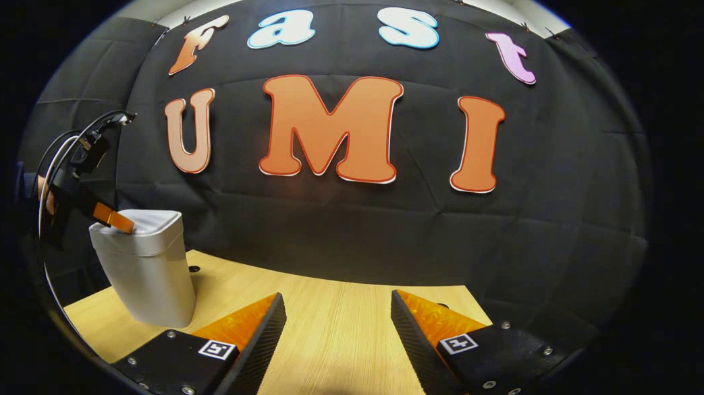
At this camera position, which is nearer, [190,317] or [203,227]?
[190,317]

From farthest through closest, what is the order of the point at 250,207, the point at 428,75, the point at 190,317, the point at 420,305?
the point at 250,207 > the point at 428,75 > the point at 190,317 > the point at 420,305

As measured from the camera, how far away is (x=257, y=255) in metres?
0.615

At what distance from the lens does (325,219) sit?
556mm

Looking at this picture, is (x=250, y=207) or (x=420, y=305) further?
(x=250, y=207)

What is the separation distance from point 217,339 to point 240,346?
0.015m

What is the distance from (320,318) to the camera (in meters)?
0.443

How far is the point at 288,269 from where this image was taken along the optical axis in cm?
62.1

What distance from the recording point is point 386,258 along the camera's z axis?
580mm

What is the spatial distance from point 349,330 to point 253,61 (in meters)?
0.856

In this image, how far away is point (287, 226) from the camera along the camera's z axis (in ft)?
1.875

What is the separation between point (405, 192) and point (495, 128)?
0.331 metres

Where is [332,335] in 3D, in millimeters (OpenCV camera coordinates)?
(-35, 351, 389)

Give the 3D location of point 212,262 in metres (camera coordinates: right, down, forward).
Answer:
(-0.480, 0.258, 0.599)

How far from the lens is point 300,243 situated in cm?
58.5

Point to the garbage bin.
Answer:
[147,276]

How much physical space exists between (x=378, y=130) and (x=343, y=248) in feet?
1.187

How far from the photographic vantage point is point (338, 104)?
1.543 feet

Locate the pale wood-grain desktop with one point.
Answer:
(335, 357)
